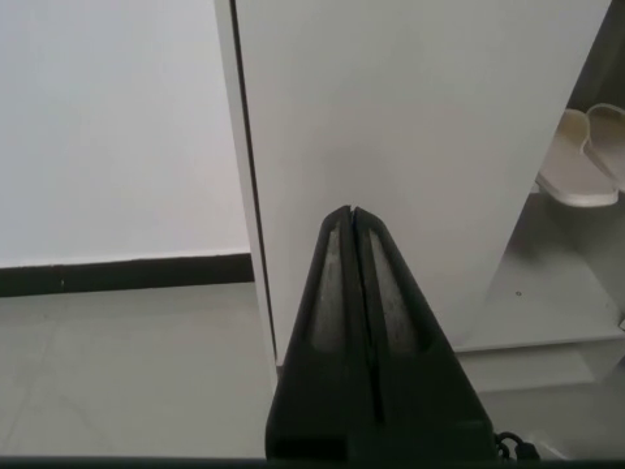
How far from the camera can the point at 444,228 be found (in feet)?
1.237

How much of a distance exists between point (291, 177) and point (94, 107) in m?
0.379

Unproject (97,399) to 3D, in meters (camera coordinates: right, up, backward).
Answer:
(-0.319, -0.244, -0.631)

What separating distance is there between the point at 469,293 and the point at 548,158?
171 millimetres

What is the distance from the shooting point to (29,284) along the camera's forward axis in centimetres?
74.9

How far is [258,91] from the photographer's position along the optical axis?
0.877 ft

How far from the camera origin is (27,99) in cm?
54.3

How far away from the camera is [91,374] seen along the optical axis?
660 mm

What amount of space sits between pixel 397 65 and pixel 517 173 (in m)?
0.146

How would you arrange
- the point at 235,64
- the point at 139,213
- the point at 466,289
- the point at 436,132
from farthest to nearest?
1. the point at 139,213
2. the point at 466,289
3. the point at 436,132
4. the point at 235,64

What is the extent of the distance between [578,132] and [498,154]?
223mm

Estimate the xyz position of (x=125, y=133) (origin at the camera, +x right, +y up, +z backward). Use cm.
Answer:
(-25.4, 13.7, -58.4)

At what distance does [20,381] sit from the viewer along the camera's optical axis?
653mm

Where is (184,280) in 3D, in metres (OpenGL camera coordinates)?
(-0.230, -0.083, -0.768)

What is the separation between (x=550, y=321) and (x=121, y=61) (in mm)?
639

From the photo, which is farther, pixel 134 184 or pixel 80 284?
pixel 80 284

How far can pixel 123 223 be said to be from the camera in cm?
68.7

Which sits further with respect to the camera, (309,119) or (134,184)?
(134,184)

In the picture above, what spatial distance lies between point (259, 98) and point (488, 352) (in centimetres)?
55.3

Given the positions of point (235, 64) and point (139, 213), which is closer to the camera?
point (235, 64)

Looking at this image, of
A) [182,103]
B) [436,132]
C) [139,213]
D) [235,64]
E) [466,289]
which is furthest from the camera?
[139,213]

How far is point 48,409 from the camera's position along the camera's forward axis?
2.039ft

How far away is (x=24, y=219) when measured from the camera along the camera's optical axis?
2.185 ft
